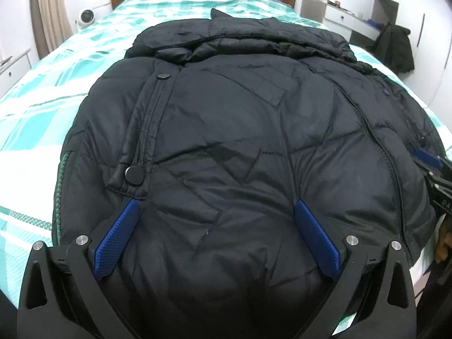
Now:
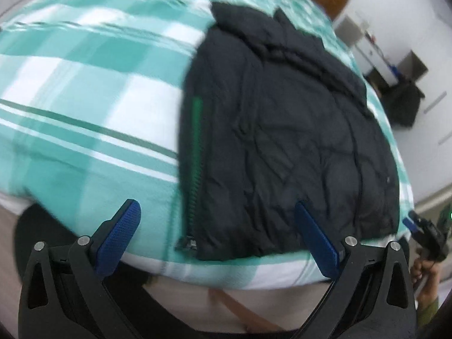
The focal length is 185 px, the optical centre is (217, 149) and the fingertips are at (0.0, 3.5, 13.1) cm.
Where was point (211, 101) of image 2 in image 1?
[75, 154]
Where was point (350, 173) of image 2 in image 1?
[366, 161]
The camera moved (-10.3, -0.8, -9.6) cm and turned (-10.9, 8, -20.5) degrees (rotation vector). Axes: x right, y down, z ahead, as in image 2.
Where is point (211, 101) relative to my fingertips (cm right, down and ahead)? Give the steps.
Match in image 1: (75, 154)
Lens distortion: too large to triangulate
Depth ≈ 17.6 cm
Right of the camera = (x − centre x) × depth ÷ focal length = (211 − 217) × 17.6 ÷ 185 = -0.6 cm
Down from the camera = (y − centre y) × depth ÷ focal length = (101 − 149) × 17.6 ÷ 185 = -4.6 cm
From the fingertips = (right, down, depth) − fingertips = (-0.6, -4.6, 17.6) − (0.0, 3.5, 13.1) = (-0.6, -8.1, 4.5) cm
Would the fingertips close on that exact spot? no
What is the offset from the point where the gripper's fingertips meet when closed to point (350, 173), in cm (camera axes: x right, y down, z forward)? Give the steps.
Match in image 1: (366, 161)
Lens distortion: too large to triangulate
Depth ≈ 20.7 cm
Right of the camera ≈ 18.5 cm
Down from the camera ≈ 3.3 cm
From the fingertips = (right, down, depth) − fingertips = (18.5, 3.3, 20.7) − (0.0, 3.5, 13.1) = (18.5, -0.2, 7.6) cm
Would the fingertips close on that exact spot? no
